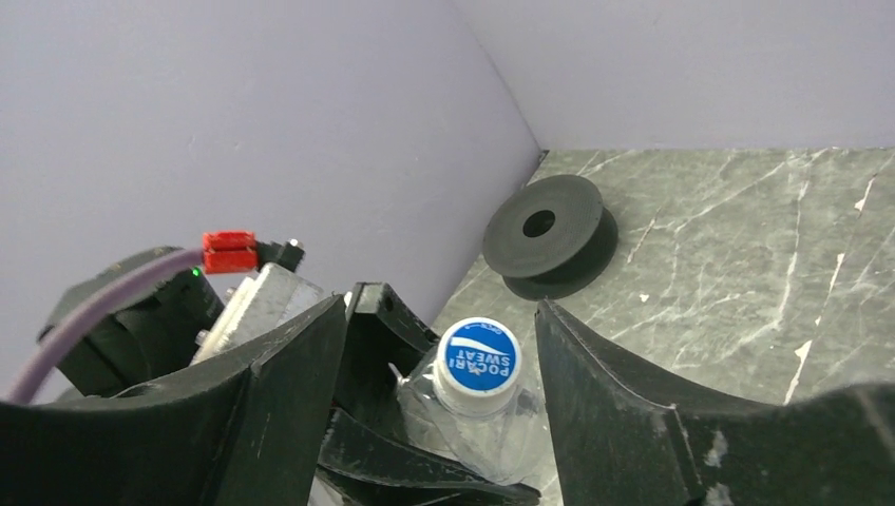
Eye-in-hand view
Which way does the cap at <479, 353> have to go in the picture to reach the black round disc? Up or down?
Up.
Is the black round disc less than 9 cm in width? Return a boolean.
False
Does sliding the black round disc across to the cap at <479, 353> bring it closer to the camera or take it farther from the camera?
Closer.
